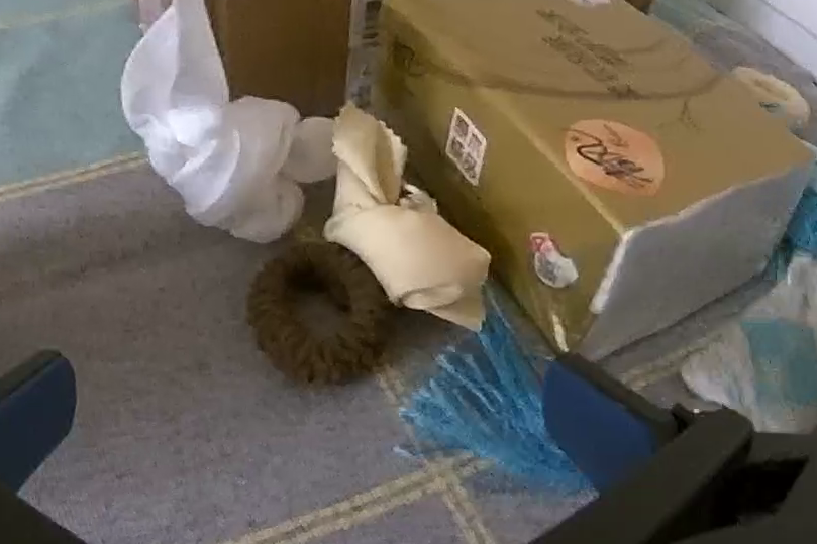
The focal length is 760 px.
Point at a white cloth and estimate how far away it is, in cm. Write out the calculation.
Pixel: (236, 162)
Endpoints: (138, 42), (301, 210)
Apparent size = √((301 − 138)² + (210 − 42)²) = 234 px
Physical size ≈ 7.2 cm
Depth = focal length × physical size ÷ apparent size = 760 × 7.2 ÷ 234 = 23.4 cm
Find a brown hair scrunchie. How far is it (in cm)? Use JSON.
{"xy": [309, 267], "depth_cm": 22.4}
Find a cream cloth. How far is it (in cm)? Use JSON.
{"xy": [427, 267], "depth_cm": 20.7}
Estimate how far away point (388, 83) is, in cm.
27.0
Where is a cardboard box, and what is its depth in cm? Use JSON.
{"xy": [623, 185], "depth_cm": 18.3}
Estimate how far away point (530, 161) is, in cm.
20.1
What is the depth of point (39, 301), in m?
0.222
